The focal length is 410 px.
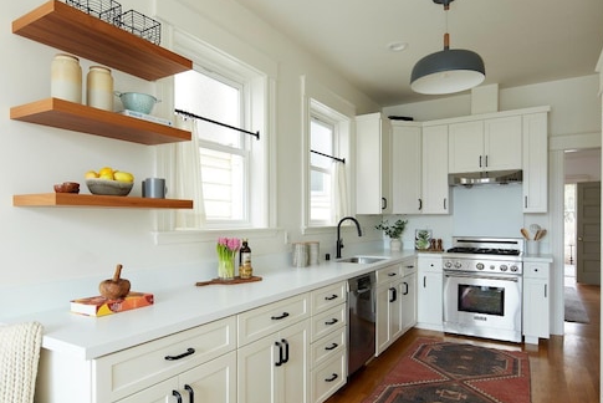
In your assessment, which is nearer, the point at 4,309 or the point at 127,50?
the point at 4,309

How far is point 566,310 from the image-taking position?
18.5ft

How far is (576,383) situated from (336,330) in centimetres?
197

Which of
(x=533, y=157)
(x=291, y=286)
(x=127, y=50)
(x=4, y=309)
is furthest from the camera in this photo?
(x=533, y=157)

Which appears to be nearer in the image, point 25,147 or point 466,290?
point 25,147

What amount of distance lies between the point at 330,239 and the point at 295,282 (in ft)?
4.96

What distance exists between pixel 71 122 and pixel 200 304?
957mm

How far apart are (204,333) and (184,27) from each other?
1733 millimetres

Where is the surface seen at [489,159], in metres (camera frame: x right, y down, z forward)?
(2.08, -0.46, 4.53)

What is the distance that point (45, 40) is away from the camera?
1699 millimetres

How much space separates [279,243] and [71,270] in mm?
1622

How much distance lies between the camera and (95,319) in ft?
5.25

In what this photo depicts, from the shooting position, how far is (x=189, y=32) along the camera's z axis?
2.41 meters

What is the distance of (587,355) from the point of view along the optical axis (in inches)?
149

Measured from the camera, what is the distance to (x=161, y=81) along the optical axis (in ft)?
7.34

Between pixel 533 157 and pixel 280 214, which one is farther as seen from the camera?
pixel 533 157

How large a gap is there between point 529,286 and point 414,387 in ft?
6.32

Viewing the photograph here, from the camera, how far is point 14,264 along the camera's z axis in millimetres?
1618

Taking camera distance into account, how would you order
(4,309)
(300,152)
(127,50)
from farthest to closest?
(300,152), (127,50), (4,309)

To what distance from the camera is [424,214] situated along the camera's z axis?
5071mm

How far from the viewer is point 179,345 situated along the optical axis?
156 cm

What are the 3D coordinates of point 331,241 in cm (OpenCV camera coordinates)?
(29, 39, 398)

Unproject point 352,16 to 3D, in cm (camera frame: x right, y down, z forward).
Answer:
(38, -139, 307)
